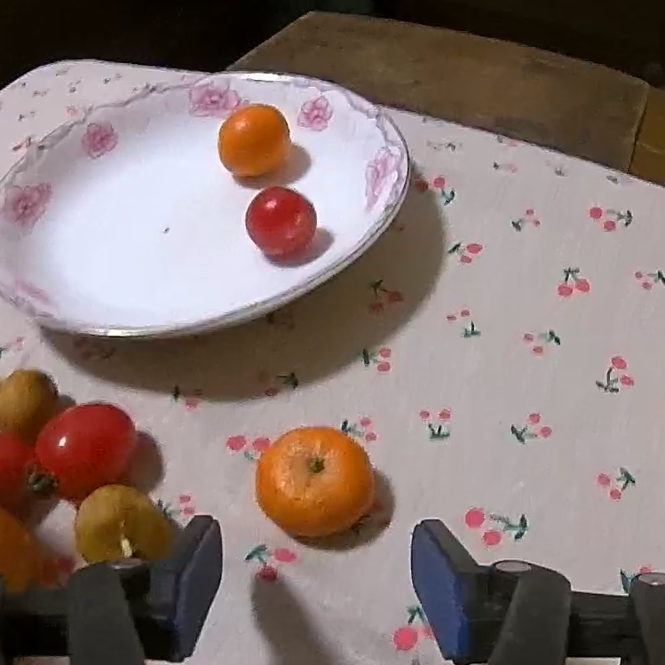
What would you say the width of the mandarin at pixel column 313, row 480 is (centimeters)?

3.5 centimeters

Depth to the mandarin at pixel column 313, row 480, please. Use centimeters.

18.4 centimeters

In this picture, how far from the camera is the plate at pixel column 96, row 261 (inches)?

10.8 inches

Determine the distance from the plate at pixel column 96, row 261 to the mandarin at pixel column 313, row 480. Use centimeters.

15.2 centimeters

